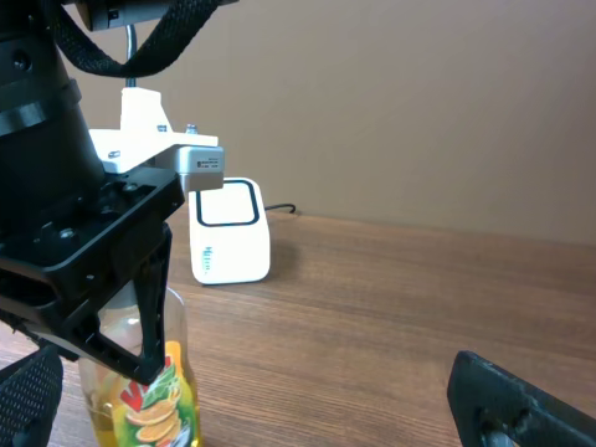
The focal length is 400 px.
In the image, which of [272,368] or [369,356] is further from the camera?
[369,356]

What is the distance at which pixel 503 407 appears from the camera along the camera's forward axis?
0.260 ft

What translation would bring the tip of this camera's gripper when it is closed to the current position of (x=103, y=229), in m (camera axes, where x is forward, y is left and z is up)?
(0.034, 0.055, 0.033)

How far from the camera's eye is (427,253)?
0.554m

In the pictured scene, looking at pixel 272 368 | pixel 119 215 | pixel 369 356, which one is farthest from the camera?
pixel 369 356

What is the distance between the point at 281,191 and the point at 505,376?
0.572 m

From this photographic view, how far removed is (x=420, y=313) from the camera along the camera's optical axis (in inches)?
17.09

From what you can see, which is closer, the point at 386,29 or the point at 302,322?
the point at 302,322

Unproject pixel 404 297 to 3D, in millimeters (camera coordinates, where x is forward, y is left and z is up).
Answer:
(458, -115, -81)

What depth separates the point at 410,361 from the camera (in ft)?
1.209

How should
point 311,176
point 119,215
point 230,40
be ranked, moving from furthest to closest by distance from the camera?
point 311,176 > point 230,40 > point 119,215

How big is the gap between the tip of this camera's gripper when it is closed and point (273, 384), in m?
0.258

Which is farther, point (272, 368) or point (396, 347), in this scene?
point (396, 347)

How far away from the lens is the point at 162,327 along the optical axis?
188 millimetres

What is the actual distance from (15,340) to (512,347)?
0.467 meters

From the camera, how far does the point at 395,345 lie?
0.387m

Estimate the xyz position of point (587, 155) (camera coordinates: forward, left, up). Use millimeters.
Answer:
(554, -369, 87)

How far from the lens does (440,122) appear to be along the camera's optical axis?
562 millimetres

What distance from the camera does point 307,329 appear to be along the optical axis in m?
0.398

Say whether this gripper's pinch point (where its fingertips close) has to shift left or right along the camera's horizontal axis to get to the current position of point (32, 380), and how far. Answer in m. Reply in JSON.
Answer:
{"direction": "left", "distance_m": 0.045}

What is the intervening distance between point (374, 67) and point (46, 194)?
1.632 feet

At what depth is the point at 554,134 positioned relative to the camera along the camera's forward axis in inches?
21.58

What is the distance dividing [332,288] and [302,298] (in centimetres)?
4.1

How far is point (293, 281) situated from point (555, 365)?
0.847 feet

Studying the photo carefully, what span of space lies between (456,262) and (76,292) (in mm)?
498

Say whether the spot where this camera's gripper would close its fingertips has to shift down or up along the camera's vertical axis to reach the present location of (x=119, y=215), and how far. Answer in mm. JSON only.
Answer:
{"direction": "up", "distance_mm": 37}

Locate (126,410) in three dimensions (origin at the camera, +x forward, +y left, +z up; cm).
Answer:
(20.1, 9.0, -9.7)
